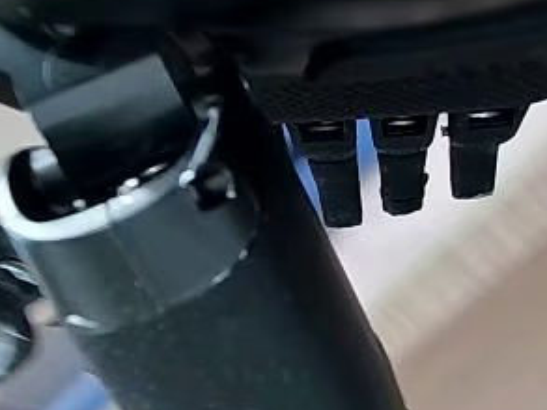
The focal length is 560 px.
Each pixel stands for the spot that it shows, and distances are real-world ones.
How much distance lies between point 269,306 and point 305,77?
27mm

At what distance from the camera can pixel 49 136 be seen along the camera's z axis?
6.5 centimetres

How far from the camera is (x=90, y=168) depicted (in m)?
0.066

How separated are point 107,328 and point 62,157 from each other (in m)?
0.020

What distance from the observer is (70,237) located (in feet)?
0.202

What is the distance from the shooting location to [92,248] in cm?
6.2

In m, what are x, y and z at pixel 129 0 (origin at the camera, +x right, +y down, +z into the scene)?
(-0.013, -0.019, 0.058)

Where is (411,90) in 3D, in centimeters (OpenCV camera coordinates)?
(1.7, -1.4, 6.9)

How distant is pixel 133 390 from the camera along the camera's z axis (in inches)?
2.77

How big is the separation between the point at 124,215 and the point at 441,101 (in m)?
0.041

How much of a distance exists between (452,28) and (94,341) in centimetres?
5.3

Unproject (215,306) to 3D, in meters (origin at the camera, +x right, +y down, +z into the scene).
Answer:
(-0.007, 0.012, 0.066)

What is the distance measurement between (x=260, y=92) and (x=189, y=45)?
0.010 metres

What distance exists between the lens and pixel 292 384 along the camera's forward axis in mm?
72

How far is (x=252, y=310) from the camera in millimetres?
67

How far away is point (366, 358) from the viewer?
0.082 metres

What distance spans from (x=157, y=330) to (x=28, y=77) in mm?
30

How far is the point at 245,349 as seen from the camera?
0.068 meters
